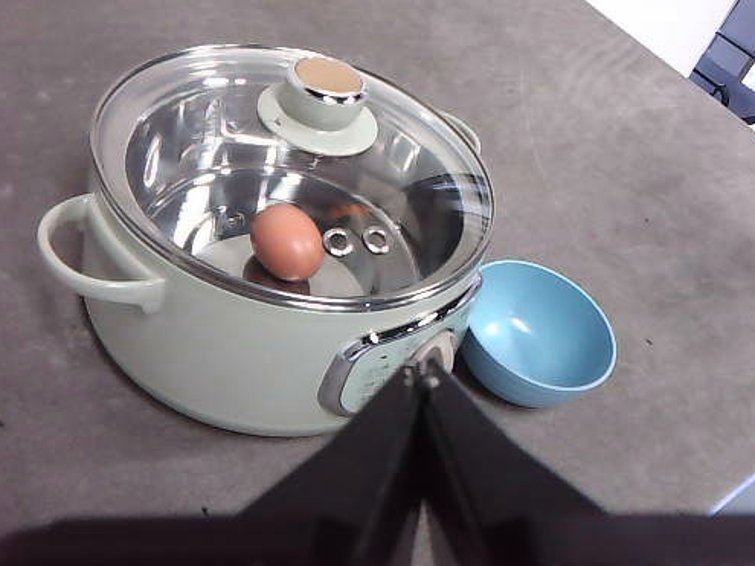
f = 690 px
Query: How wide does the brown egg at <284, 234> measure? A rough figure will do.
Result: roughly 0.05 m
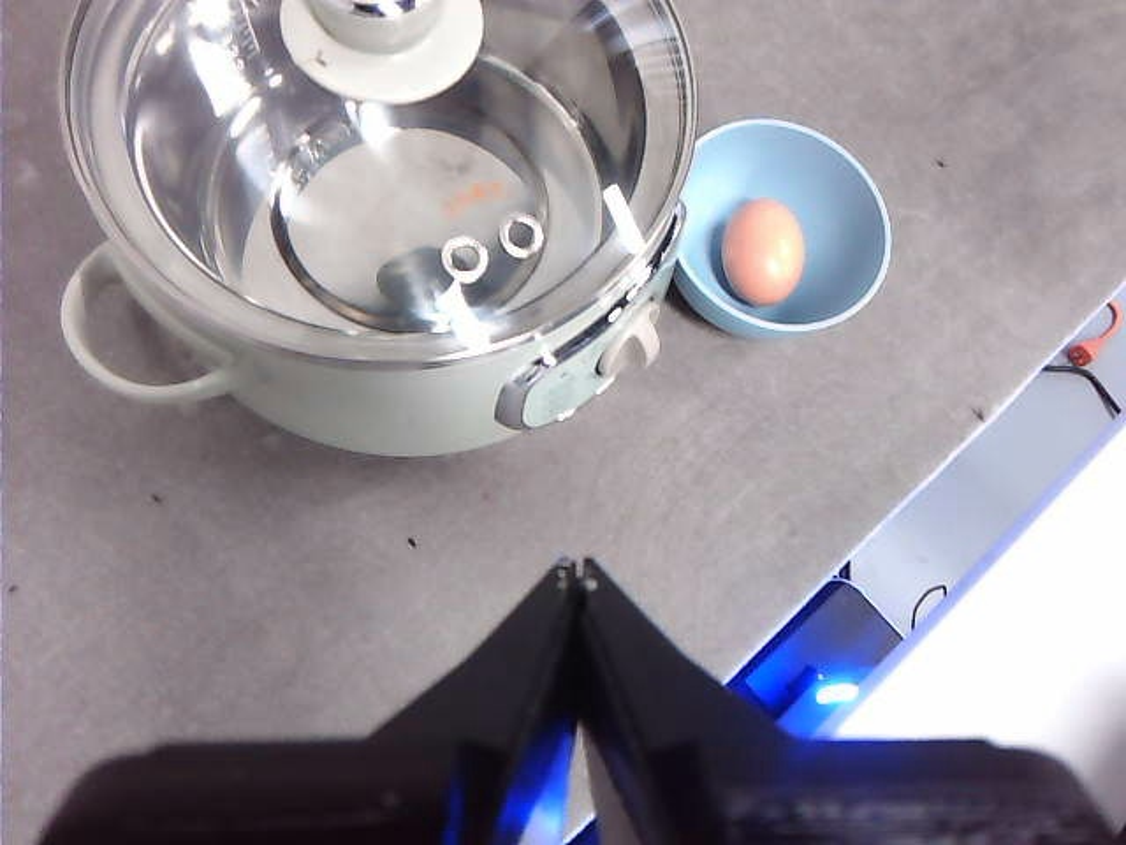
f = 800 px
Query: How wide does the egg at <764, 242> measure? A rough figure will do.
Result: roughly 0.04 m
